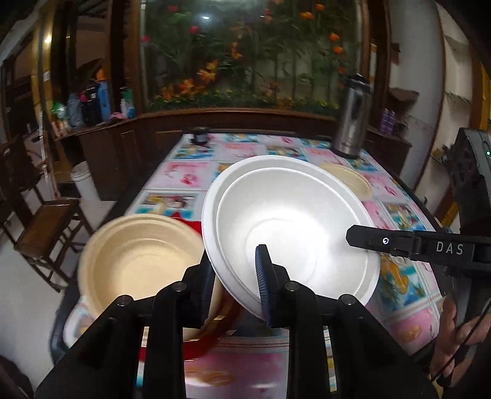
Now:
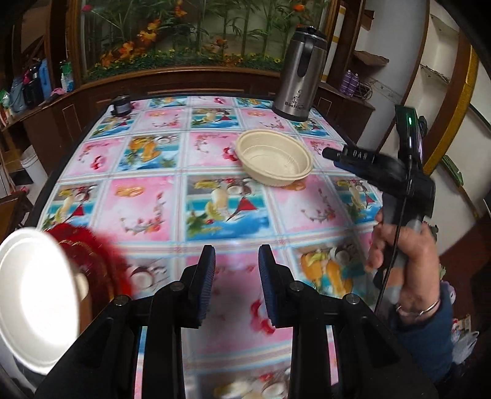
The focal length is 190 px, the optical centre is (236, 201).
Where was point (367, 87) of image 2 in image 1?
[403, 124]
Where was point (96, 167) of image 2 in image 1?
[187, 182]
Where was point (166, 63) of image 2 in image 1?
[224, 103]
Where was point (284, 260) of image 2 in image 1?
[359, 259]
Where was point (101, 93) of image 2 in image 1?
[162, 124]
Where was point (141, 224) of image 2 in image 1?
hidden
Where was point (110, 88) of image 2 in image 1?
[171, 121]
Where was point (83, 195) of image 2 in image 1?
[178, 203]
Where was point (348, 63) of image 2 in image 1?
[384, 102]
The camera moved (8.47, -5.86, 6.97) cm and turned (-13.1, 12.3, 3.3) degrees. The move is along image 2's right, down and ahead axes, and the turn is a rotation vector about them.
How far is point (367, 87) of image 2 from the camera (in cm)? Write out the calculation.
In image 1: (403, 124)
Lens distortion: too large to triangulate
Estimated depth ≈ 113.2 cm
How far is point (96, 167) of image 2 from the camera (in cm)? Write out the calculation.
In image 1: (187, 182)
Lens distortion: too large to triangulate
Estimated depth ≈ 31.5 cm
